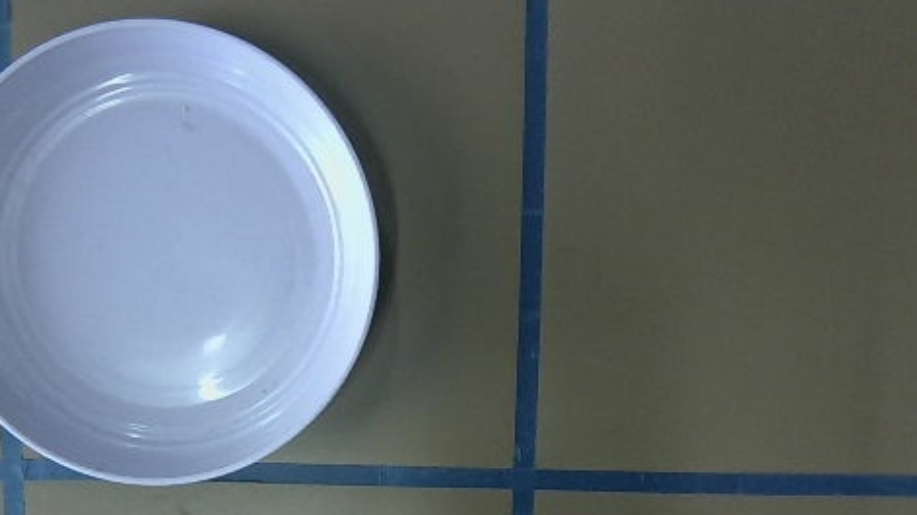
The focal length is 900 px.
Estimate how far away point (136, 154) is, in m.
0.41
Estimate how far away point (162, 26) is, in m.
0.38
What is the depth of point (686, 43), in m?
0.40
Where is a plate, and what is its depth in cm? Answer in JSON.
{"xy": [154, 251], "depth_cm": 41.0}
